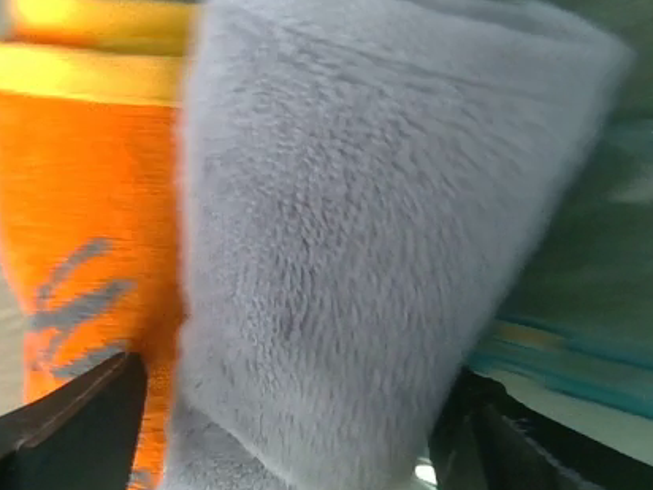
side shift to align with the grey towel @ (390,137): 2 centimeters to the right
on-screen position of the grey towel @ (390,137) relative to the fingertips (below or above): above
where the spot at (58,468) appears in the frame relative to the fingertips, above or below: below
